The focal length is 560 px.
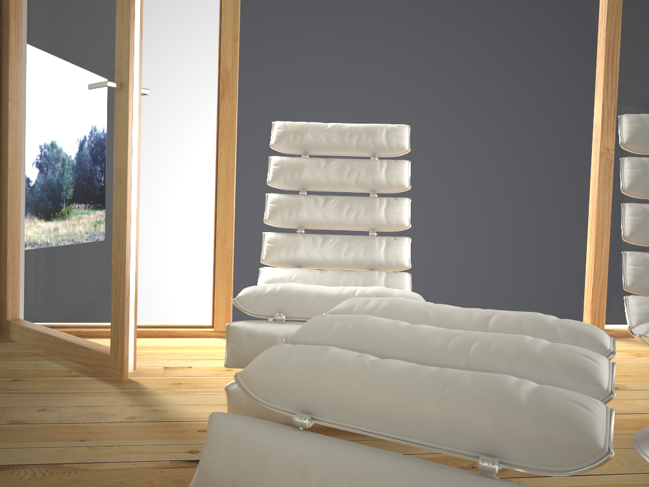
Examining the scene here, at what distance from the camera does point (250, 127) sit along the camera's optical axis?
8.53 feet

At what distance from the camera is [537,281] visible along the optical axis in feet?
9.27

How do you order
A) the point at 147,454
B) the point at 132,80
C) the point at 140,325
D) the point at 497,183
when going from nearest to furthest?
the point at 147,454 → the point at 132,80 → the point at 140,325 → the point at 497,183

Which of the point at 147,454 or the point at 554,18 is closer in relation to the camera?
the point at 147,454

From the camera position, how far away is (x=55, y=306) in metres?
2.19

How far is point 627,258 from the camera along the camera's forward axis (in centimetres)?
173

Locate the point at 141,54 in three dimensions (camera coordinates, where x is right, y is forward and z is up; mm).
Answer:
(-624, 1910, 584)

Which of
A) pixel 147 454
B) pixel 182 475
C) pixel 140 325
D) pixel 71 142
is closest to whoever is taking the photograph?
pixel 182 475

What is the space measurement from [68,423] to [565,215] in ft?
7.83

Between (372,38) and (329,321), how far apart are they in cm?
193

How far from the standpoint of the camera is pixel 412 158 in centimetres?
271

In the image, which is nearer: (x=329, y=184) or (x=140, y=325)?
(x=329, y=184)

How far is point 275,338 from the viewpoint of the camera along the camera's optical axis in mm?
1492

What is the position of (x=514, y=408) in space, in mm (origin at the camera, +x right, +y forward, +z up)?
(252, 745, -240)

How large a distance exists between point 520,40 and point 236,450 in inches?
100

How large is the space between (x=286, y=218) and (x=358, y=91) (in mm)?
846

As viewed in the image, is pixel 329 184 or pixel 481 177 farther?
pixel 481 177

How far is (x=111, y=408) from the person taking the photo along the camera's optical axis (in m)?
1.69

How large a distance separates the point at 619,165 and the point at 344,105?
4.74 feet

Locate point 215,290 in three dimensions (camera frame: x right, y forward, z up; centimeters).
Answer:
(-50, 259, -29)

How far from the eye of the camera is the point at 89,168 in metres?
2.03

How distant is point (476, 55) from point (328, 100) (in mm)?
765

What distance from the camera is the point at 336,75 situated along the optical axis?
2.64m
